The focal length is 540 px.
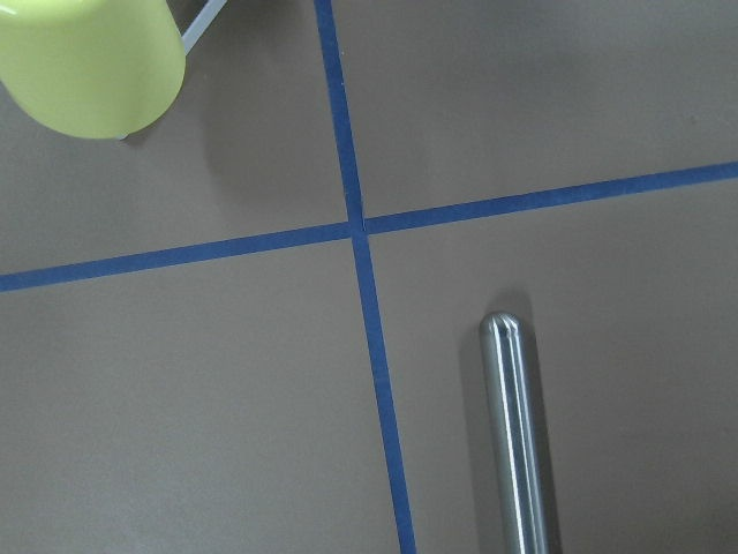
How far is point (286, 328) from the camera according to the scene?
0.323m

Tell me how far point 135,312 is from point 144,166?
0.086 m

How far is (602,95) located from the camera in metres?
0.314

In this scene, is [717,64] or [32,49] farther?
[717,64]

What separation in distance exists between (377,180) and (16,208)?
21.3 centimetres

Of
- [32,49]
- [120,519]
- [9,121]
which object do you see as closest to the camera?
[32,49]

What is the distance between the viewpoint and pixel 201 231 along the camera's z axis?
12.49 inches

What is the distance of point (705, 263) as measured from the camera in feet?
1.058

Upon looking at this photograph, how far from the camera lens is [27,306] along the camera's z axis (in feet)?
1.049

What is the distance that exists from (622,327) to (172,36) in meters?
0.287

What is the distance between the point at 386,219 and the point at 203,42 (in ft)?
0.481

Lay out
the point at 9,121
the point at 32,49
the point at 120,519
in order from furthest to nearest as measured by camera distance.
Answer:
the point at 120,519, the point at 9,121, the point at 32,49

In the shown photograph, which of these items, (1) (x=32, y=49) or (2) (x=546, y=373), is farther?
(2) (x=546, y=373)

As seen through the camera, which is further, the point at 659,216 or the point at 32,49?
the point at 659,216

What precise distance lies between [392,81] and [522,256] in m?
0.129

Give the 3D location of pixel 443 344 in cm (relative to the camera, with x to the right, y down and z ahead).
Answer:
(4.5, 3.9, 32.5)

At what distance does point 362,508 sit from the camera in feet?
1.090

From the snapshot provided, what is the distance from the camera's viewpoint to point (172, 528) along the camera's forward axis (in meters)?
0.332

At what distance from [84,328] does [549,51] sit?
319 mm

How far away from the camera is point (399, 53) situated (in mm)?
310

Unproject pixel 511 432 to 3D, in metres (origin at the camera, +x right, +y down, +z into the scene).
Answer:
(0.085, 0.091, 0.321)

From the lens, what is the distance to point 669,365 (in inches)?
12.89

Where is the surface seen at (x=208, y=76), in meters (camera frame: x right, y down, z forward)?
(-0.093, -0.118, 0.310)
